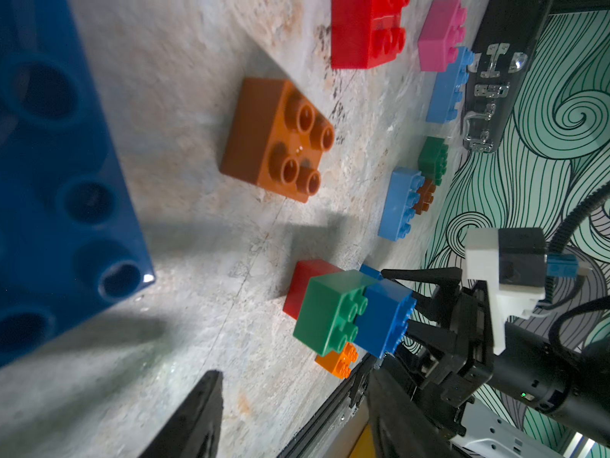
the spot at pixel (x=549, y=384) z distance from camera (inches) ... 8.5
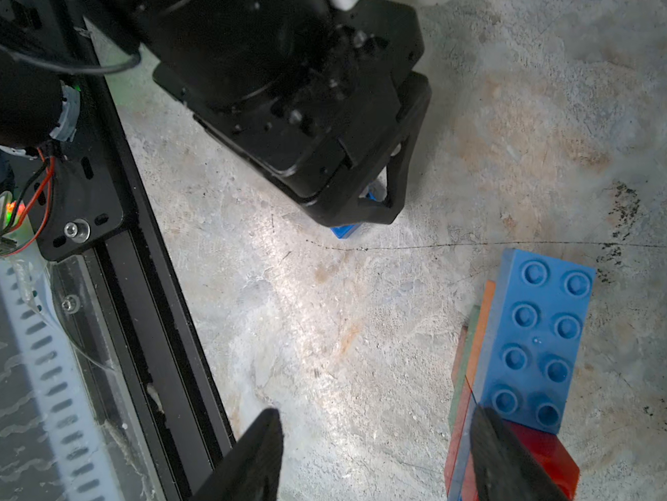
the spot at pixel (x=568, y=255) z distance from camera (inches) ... 7.7
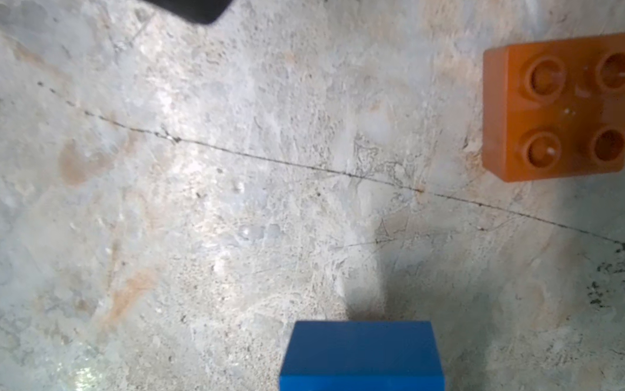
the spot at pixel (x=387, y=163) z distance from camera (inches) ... 4.7
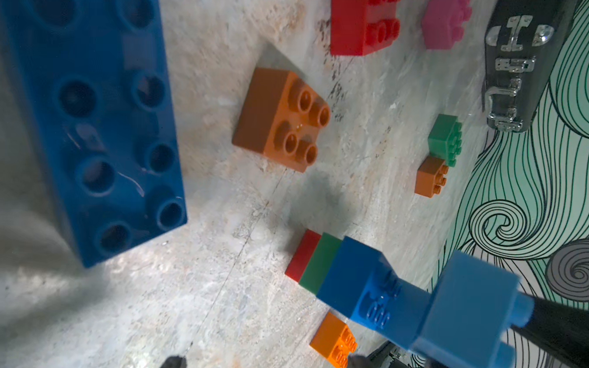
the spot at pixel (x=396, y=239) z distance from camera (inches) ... 14.8
